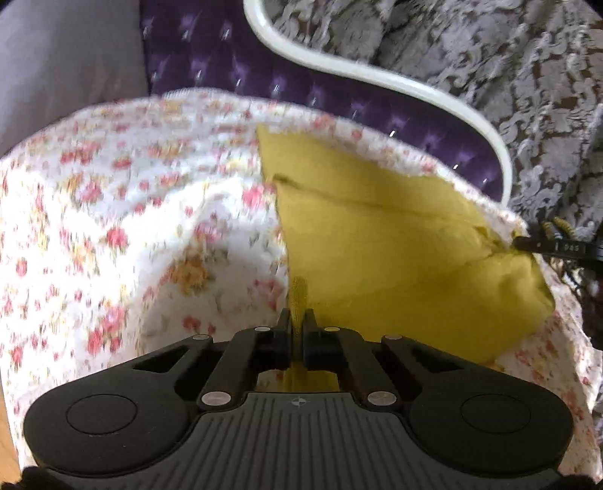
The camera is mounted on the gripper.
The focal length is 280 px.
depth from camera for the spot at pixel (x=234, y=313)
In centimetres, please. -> 17
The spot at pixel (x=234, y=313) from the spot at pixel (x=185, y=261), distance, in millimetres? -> 49
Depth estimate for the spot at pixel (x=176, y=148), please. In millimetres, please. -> 304
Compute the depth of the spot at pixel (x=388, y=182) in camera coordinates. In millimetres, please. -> 403
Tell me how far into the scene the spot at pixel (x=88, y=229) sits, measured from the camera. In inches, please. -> 8
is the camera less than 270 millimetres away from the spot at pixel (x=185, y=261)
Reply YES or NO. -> YES
